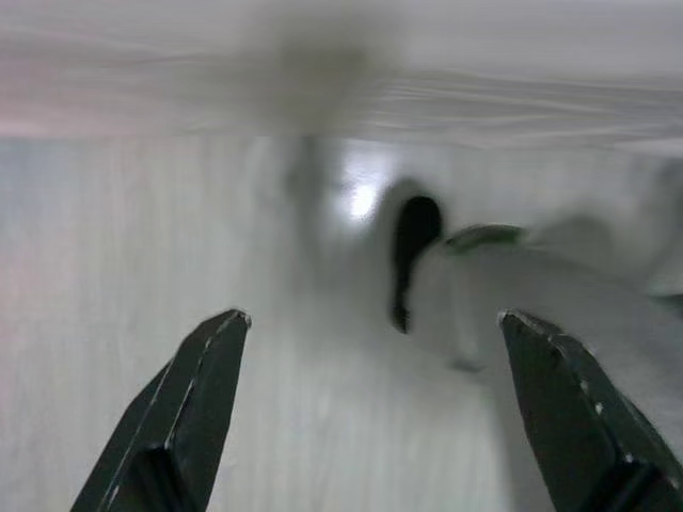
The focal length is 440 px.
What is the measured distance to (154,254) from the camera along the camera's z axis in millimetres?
623

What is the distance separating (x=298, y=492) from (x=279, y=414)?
142 millimetres

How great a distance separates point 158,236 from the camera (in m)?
0.619

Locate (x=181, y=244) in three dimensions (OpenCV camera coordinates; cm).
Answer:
(-23.3, -1.4, 62.1)

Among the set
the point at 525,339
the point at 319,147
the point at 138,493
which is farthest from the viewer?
the point at 319,147

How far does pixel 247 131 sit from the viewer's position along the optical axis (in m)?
0.592

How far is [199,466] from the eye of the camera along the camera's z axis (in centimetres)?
7.6

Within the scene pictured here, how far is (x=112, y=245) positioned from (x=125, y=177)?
0.100 m

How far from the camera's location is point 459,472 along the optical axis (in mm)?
702

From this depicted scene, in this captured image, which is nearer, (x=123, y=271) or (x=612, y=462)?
(x=612, y=462)

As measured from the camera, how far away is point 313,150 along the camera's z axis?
1.971 ft

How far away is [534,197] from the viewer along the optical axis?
618 mm

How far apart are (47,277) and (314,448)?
0.477 m

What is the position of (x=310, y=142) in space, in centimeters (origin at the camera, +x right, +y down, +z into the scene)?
(-4.8, -15.5, 59.9)

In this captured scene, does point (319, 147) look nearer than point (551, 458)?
No

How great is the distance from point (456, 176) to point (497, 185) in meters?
0.061

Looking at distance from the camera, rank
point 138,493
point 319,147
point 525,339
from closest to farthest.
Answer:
point 138,493
point 525,339
point 319,147

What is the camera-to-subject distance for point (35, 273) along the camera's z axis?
2.058ft

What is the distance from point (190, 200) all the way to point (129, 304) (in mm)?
183

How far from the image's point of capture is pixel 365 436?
68.9 cm

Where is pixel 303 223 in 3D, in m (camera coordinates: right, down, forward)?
(-0.059, -0.044, 0.620)

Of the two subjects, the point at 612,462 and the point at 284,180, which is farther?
the point at 284,180
